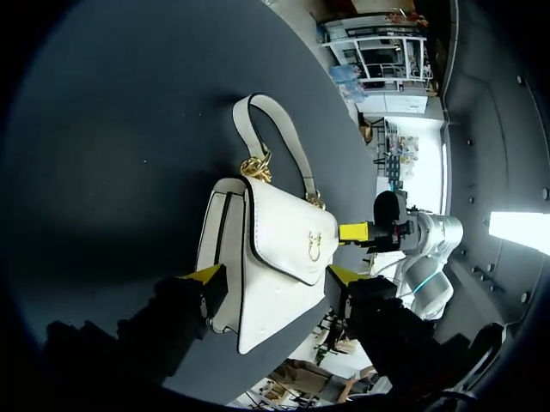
Query: At what distance from the camera does the point at 168,100 appear in centimeters? Tell me briefly.
Result: The z-distance from the camera to the point at 168,100 is 10.4 cm.
Query: At what distance from the camera does the point at 408,182 appear in centimeters? Tell me briefly.
Result: The z-distance from the camera to the point at 408,182 is 434.0 cm.
Query: At what distance from the camera does the point at 151,263 appear in centimeters? Tell me briefly.
Result: The z-distance from the camera to the point at 151,263 is 10.8 cm.
Query: At what distance from the camera does the point at 339,133 appear in centimeters? Tell me briefly.
Result: The z-distance from the camera to the point at 339,133 is 42.9 cm.
Query: At what distance from the camera does the point at 247,74 appear in centimeters? Tell me briefly.
Result: The z-distance from the camera to the point at 247,74 is 16.3 cm.
